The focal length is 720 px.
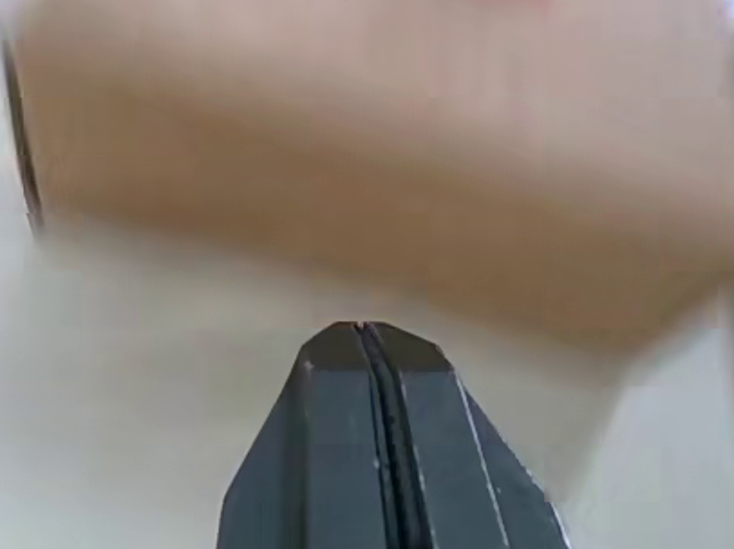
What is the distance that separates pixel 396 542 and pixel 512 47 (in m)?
0.12

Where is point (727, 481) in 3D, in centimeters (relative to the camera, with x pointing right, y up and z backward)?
(8.8, -5.1, -17.9)

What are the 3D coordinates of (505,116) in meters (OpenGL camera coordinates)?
(0.026, 0.030, -0.138)

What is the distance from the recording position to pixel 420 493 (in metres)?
0.06

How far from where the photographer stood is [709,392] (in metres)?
0.19

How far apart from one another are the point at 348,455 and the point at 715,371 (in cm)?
16.3

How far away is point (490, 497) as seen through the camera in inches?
2.47

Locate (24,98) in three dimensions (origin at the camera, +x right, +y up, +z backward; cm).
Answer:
(-6.9, 3.5, -13.9)

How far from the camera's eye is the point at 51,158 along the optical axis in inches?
6.03

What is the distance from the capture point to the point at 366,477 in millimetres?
62

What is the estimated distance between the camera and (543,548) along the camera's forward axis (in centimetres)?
6.0

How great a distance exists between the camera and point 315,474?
61 millimetres

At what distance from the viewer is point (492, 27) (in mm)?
152

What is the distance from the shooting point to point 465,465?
0.212ft
